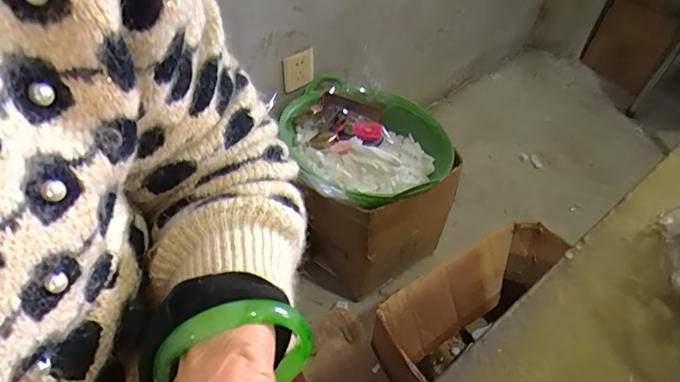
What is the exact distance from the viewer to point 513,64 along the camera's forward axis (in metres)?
1.734

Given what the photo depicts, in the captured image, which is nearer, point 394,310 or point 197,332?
point 197,332

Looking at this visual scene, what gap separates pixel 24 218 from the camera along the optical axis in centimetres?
15.4

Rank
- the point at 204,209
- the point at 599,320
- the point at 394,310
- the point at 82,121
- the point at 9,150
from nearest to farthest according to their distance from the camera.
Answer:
the point at 9,150, the point at 82,121, the point at 204,209, the point at 599,320, the point at 394,310

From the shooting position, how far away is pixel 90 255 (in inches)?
7.43

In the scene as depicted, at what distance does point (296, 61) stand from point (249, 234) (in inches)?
32.39

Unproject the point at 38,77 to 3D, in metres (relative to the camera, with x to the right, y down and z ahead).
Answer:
(-0.108, -0.041, 0.159)

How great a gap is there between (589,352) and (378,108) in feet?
2.935

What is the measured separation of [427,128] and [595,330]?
2.575ft

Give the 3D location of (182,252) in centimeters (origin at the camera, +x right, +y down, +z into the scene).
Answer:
(-9.0, 3.6, 25.3)

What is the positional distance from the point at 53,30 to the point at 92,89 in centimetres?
2.3

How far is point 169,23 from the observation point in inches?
7.33

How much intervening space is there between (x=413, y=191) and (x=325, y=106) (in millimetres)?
314

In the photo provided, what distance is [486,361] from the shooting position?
27.2 cm

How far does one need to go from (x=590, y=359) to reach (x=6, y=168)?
1.040 feet

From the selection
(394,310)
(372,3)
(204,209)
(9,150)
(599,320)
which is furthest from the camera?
(372,3)

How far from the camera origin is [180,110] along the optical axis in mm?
231

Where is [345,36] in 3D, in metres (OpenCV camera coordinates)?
(0.014, -0.363, 1.040)

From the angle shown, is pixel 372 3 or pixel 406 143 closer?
pixel 372 3

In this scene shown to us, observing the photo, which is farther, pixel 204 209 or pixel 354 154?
pixel 354 154

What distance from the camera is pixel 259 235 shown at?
25.7 cm

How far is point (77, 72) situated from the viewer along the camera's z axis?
0.543 ft

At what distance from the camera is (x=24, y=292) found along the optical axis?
16.0 cm
